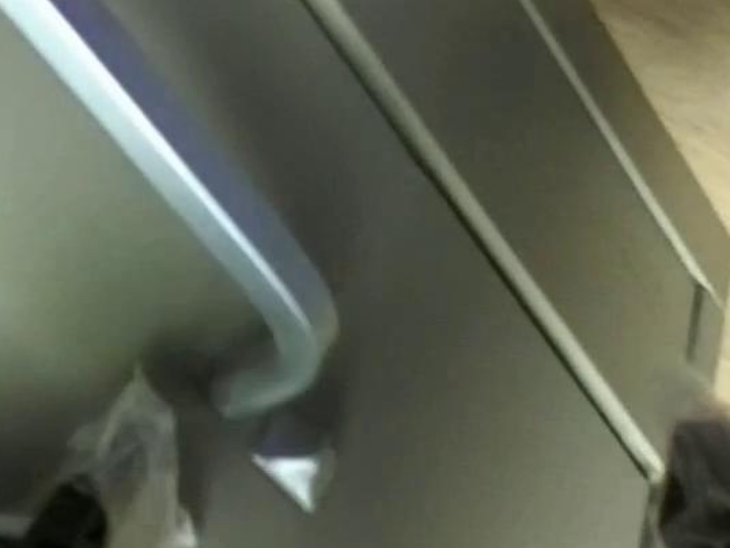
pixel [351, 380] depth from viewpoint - 8 inches
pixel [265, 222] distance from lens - 6 inches
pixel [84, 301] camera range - 6 inches
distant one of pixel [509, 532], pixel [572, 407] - Pixel [572, 407]
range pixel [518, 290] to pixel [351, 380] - 3 inches
